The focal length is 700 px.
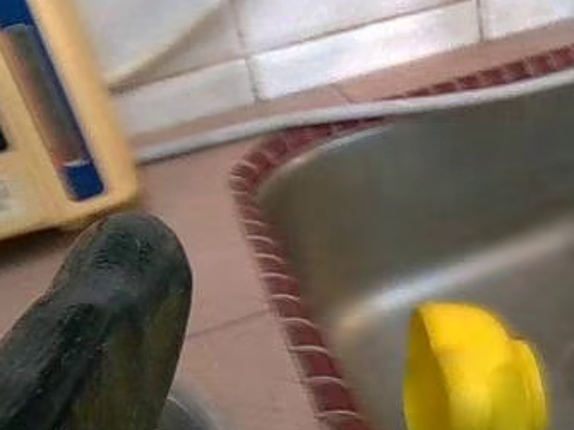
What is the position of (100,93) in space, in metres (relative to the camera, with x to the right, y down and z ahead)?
(-0.092, -0.060, 0.353)

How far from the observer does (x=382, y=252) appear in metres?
0.484

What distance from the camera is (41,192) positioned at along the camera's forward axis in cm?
34.3

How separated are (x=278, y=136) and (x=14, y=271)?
18.1cm

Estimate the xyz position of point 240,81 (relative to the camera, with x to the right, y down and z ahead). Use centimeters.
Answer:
(-3.3, -9.7, 51.0)

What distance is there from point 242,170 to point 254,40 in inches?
5.07

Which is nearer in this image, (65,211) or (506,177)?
(65,211)

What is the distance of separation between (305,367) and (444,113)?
0.269 m

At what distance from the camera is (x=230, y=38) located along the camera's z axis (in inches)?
19.62

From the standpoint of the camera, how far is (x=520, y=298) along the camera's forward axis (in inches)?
19.05

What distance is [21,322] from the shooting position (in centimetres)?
7.5

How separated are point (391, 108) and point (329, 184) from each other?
66mm

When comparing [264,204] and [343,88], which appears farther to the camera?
[343,88]

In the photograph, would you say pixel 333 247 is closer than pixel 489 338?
No

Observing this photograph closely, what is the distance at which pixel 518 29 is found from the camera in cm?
55.0

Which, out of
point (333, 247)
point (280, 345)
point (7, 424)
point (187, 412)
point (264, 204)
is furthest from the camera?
point (333, 247)

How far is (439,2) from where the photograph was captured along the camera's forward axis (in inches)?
20.76

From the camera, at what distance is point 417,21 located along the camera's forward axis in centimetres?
52.8

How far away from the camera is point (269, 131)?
1.500ft

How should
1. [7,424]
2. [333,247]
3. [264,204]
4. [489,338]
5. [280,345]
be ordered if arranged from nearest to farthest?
[7,424]
[280,345]
[489,338]
[264,204]
[333,247]

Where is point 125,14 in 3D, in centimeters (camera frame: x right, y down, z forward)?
(-10.7, -13.4, 47.5)

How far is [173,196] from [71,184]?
70 mm
